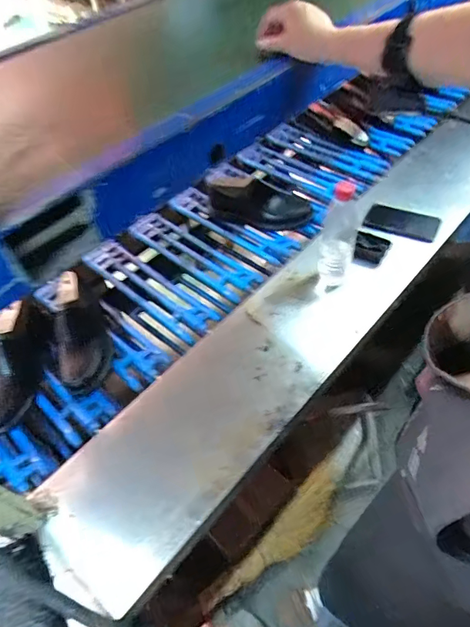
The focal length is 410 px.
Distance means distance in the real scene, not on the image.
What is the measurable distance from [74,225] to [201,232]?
34.10 inches

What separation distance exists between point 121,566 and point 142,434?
0.183 metres

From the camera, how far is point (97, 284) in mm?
1057

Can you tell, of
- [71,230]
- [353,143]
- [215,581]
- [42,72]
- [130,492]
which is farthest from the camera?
[353,143]

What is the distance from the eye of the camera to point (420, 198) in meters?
1.019

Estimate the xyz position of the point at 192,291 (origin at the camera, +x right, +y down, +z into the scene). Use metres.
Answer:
(-0.129, -0.068, 1.265)

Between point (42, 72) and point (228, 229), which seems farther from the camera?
point (228, 229)

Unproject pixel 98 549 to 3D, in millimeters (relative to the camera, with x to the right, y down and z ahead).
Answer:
(-189, 327, 570)

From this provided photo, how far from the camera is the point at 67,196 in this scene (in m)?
0.418

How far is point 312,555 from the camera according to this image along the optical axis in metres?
1.150

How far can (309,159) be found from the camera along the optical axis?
4.448 feet

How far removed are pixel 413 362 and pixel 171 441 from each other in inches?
40.80

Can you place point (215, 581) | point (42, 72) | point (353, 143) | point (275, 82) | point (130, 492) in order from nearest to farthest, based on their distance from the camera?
point (275, 82) < point (130, 492) < point (42, 72) < point (215, 581) < point (353, 143)

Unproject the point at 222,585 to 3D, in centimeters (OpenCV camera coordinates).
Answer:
(-2.9, 65.1, 98.7)

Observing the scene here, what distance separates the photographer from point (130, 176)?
18.05 inches

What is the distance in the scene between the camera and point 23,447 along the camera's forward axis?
0.717 metres

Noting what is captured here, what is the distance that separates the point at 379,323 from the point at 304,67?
458 millimetres

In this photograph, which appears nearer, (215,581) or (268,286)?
(268,286)

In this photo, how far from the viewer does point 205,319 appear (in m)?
0.869

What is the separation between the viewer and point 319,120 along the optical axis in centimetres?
120.7

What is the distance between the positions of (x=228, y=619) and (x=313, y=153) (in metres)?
1.407

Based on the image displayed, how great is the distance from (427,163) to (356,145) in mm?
227

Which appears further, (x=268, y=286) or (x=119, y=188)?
(x=268, y=286)
